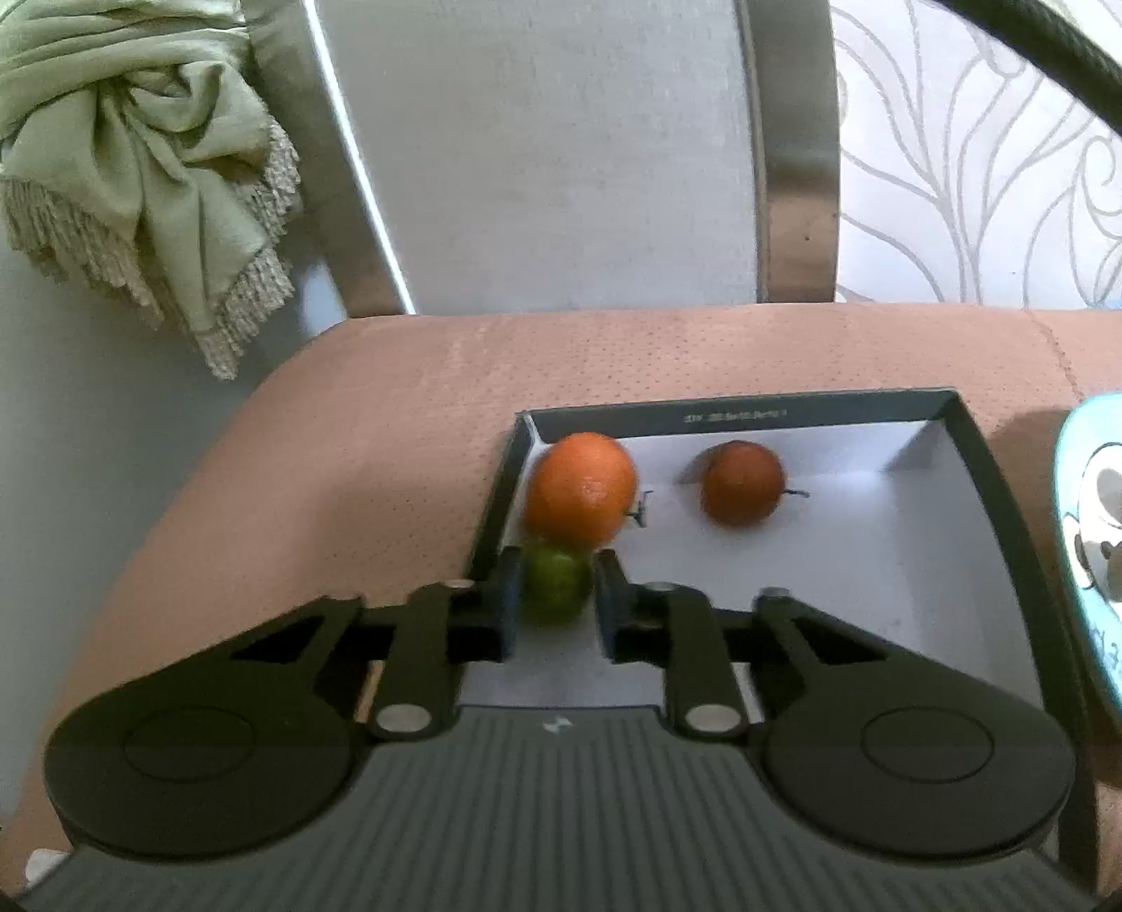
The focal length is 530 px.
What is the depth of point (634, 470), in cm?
18.2
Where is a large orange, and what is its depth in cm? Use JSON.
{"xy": [580, 488], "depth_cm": 17.2}
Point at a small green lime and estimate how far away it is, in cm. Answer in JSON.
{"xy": [556, 588], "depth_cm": 15.5}
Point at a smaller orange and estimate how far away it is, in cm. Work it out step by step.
Location: (742, 483)
Opposite edges: (738, 440), (747, 526)
Span in pixels = sqrt((747 - 738)**2 + (526 - 440)**2) = 86 px
Real span ~ 3.0 cm
Distance = focal length * real span / span in pixels = 530 * 3.0 / 86 = 18.5 cm
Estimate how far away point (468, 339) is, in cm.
34.0
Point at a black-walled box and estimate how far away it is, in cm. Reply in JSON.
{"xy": [972, 450], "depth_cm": 14.8}
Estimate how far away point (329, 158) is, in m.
0.327
